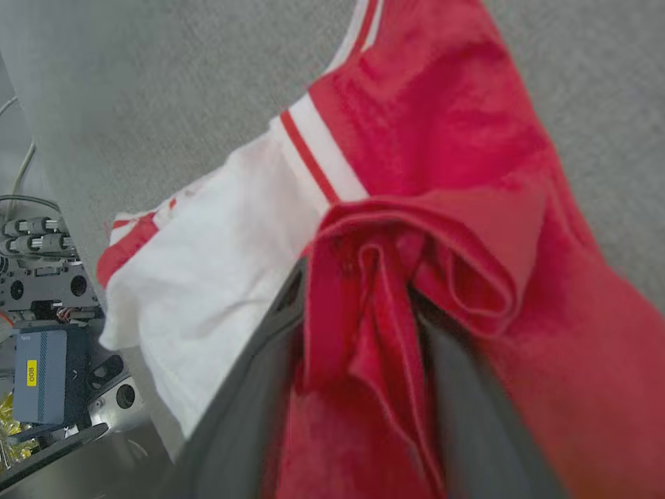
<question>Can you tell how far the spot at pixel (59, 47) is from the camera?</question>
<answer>166 mm.</answer>
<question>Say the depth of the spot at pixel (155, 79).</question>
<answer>145 mm.</answer>
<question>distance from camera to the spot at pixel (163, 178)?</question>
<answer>144 mm.</answer>
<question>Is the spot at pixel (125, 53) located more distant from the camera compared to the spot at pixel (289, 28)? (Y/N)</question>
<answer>Y.</answer>
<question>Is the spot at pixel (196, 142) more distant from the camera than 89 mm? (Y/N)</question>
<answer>Y.</answer>
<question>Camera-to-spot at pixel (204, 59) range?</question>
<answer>137 mm.</answer>
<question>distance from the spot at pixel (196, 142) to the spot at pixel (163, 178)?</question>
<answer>21 mm.</answer>
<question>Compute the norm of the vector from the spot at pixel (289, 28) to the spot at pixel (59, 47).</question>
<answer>126 mm.</answer>
